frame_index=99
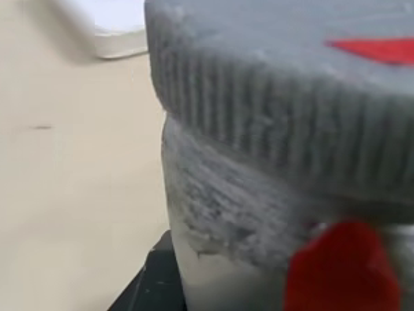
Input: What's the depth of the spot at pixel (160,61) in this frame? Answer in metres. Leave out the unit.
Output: 0.057
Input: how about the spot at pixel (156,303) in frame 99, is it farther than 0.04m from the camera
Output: yes
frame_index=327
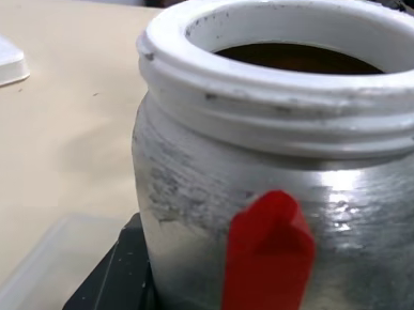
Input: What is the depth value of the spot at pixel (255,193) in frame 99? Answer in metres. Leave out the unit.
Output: 0.053
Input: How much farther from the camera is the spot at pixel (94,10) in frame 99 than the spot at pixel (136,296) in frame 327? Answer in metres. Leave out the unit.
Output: 0.349
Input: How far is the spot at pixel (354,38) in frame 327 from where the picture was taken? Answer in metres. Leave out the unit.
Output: 0.068
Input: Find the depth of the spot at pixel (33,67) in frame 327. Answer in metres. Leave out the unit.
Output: 0.467
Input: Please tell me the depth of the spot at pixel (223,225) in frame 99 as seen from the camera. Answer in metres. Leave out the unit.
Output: 0.055
